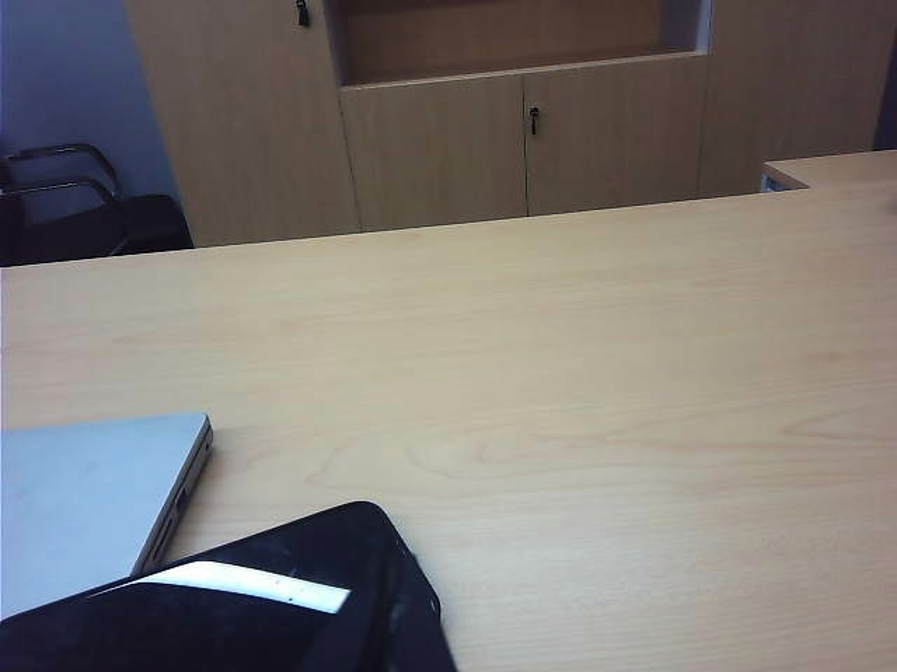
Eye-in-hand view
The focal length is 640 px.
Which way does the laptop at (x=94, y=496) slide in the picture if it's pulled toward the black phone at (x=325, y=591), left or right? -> Right
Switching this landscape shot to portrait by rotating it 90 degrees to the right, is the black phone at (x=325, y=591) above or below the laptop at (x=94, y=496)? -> Below
